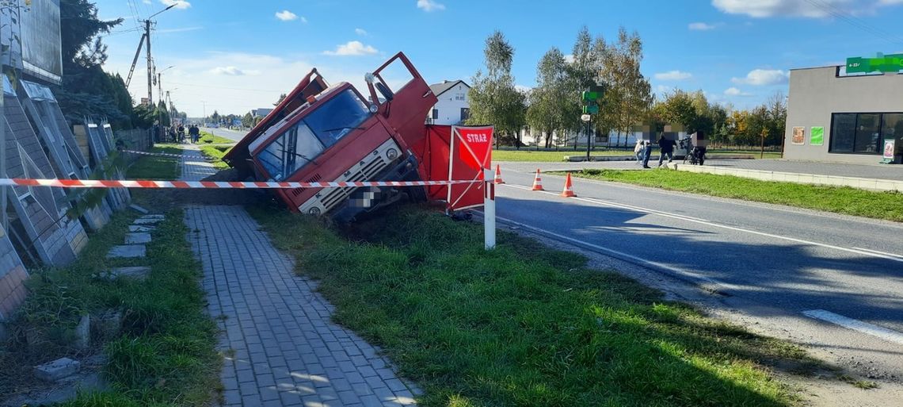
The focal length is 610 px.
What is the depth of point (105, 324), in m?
4.680
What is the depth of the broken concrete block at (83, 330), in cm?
445.3
